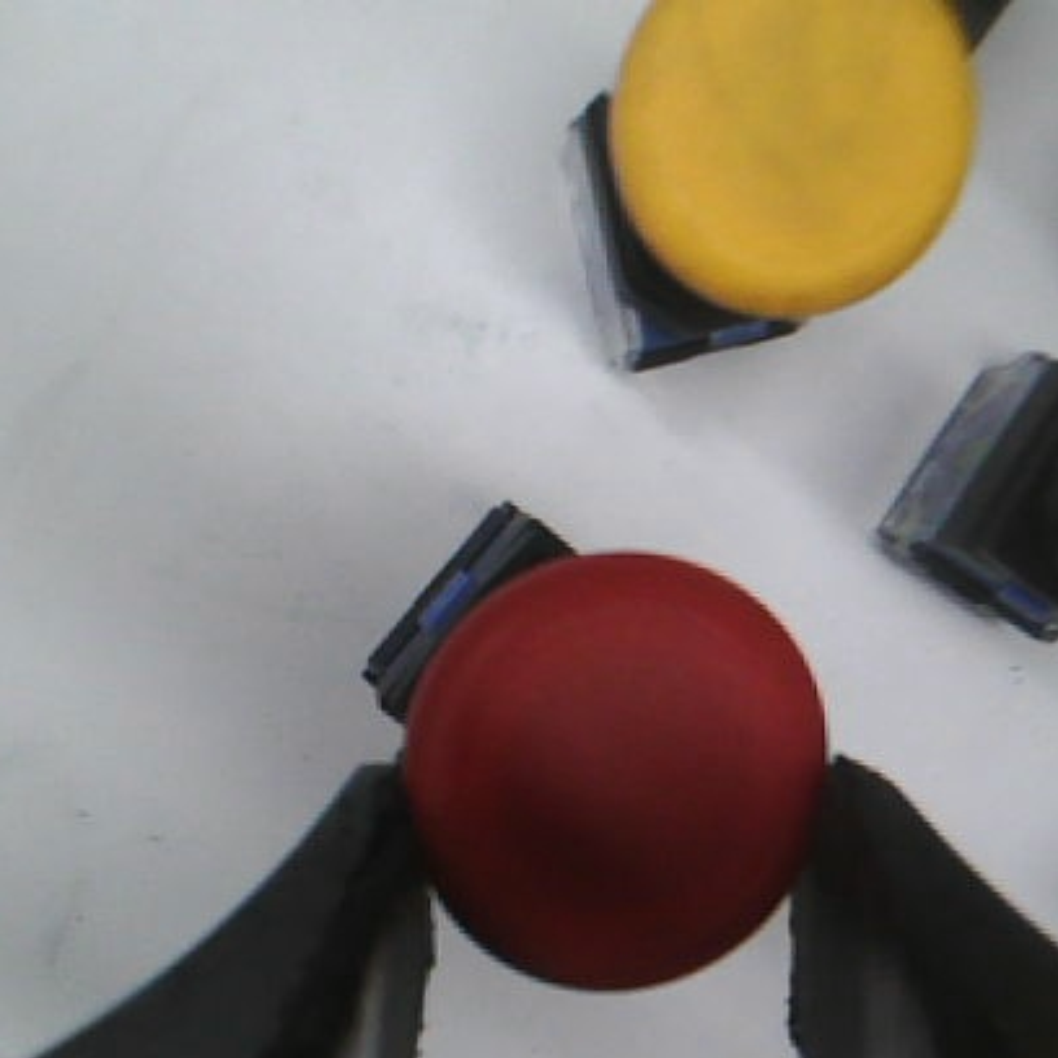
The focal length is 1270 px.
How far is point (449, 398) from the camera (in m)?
0.20
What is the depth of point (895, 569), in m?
0.22
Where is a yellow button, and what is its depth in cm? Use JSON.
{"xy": [789, 136], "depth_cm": 13.1}
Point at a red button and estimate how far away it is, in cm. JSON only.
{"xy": [618, 737], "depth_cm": 11.7}
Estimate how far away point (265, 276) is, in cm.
19.7
